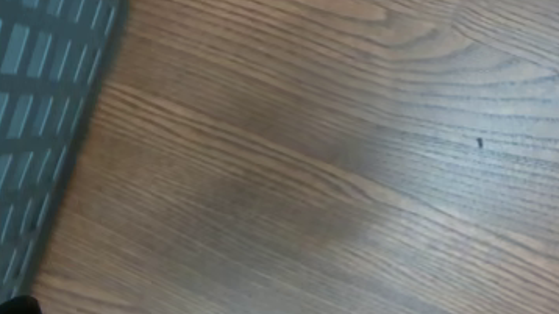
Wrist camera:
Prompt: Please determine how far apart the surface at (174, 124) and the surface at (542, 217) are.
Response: 287 millimeters

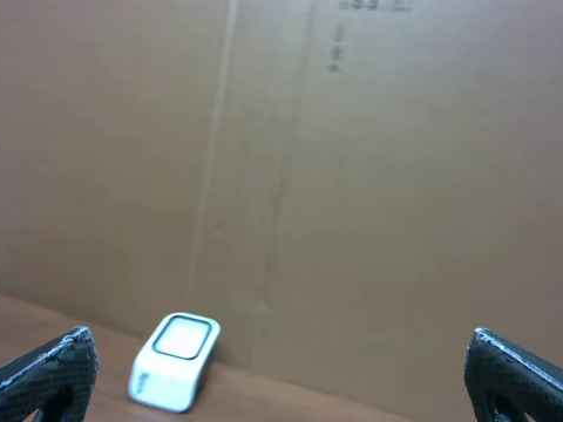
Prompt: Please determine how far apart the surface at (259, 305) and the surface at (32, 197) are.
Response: 529 millimeters

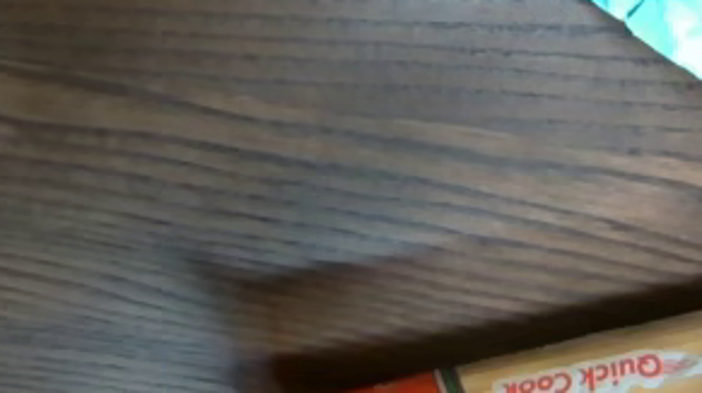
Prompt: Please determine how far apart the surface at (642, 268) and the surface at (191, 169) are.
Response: 124 millimeters

